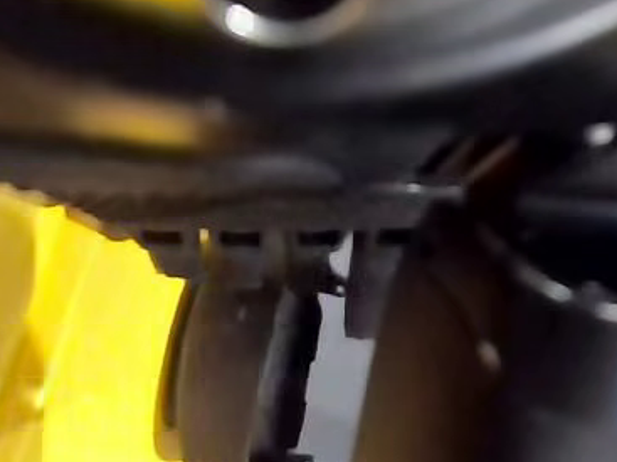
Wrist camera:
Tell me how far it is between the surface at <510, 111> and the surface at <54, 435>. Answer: 13.3 cm.
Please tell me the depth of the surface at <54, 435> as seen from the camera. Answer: 12.6 cm.
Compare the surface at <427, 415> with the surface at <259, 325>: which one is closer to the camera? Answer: The surface at <427, 415>.
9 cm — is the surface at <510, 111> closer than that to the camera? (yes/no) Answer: Yes.
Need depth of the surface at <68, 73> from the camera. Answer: 5.0 cm.
